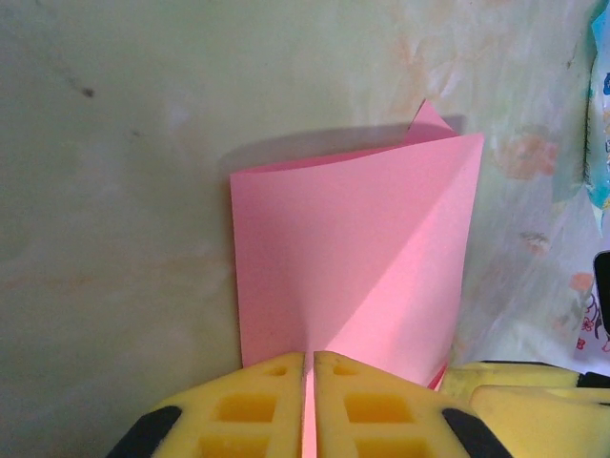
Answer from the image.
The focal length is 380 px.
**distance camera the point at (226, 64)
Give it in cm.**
about 6.4 centimetres

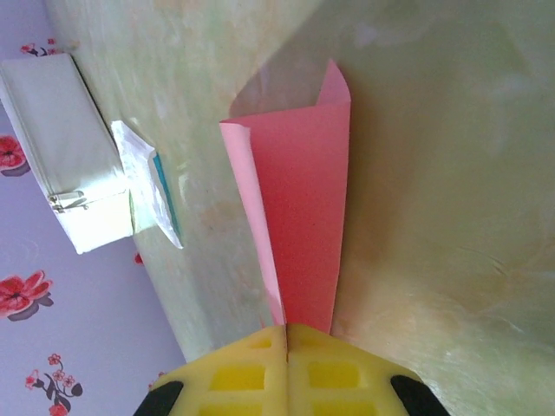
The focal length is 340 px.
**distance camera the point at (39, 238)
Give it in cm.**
about 65.0 centimetres

